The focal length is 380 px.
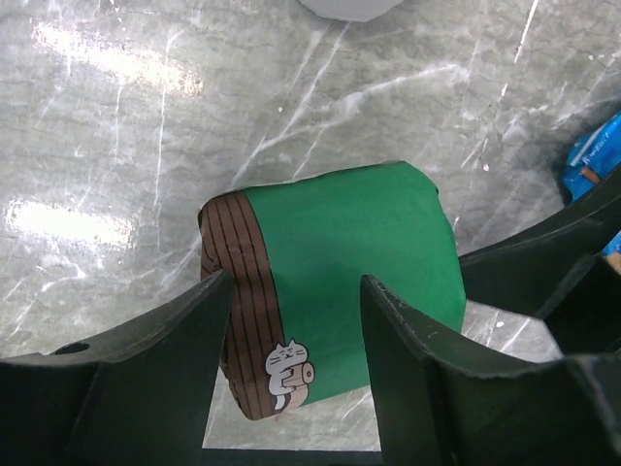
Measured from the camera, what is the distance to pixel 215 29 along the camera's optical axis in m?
0.21

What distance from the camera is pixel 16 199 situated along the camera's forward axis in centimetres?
20.1

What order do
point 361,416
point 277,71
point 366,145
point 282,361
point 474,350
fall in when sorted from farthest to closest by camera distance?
point 361,416, point 366,145, point 277,71, point 282,361, point 474,350

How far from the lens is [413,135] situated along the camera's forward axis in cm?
26.3

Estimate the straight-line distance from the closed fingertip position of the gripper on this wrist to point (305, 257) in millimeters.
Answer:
11

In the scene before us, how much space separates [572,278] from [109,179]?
0.26 m

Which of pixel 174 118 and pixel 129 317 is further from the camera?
pixel 129 317

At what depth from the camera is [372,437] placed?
0.32 metres

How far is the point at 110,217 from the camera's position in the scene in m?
0.22

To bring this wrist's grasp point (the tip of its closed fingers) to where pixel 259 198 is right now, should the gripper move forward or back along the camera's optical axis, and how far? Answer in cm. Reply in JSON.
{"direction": "forward", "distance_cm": 2.2}

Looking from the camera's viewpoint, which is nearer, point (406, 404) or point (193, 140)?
point (406, 404)

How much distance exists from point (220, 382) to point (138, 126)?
17.6 cm

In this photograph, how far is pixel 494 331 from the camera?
0.34 metres

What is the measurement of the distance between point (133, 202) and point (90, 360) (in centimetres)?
17.7

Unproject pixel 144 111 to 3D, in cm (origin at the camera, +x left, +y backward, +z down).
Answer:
(9.1, -20.9, -6.9)

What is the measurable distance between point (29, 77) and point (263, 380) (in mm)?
188

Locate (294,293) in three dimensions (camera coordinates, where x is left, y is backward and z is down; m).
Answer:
(0.006, -0.153, 0.023)

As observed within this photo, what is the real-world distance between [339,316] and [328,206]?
4.8cm

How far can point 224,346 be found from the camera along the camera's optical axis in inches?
6.01

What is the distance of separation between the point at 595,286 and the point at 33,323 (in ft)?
1.02

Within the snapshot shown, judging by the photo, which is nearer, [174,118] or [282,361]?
[282,361]

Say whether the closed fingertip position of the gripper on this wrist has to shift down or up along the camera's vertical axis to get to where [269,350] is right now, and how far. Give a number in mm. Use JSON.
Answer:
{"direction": "down", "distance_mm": 29}

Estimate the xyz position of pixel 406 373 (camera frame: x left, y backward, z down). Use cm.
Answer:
(-2.0, -7.9, 2.9)

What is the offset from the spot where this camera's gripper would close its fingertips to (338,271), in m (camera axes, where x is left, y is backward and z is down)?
(-0.018, -0.009, -0.003)

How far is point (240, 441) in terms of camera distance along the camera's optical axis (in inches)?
11.17

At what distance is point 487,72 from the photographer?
268mm

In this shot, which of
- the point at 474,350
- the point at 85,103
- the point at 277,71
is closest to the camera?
the point at 474,350
